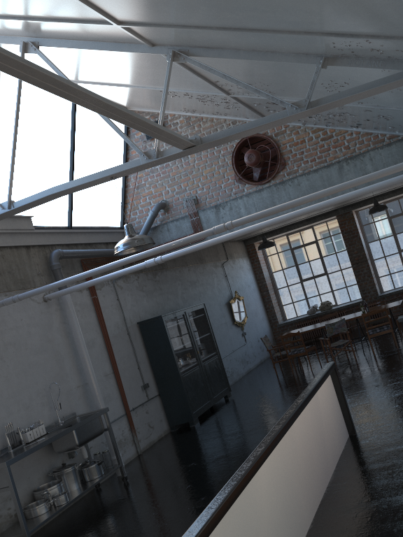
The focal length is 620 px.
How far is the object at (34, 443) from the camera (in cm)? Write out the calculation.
Edge pixels: (23, 446), (45, 438)
Physical span ≈ 30.8 cm
Apparent span = sqrt((45 - 23)^2 + (446 - 438)^2) = 23 px
Distance from the camera = focal length * physical span / apparent span = 620 * 30.8 / 23 = 830.3 cm
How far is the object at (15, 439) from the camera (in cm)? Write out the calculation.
Edge pixels: (8, 423), (15, 448)
Physical span ≈ 35.3 cm
Apparent span = sqrt((15 - 8)^2 + (448 - 423)^2) = 26 px
Distance from the camera = focal length * physical span / apparent span = 620 * 35.3 / 26 = 841.8 cm
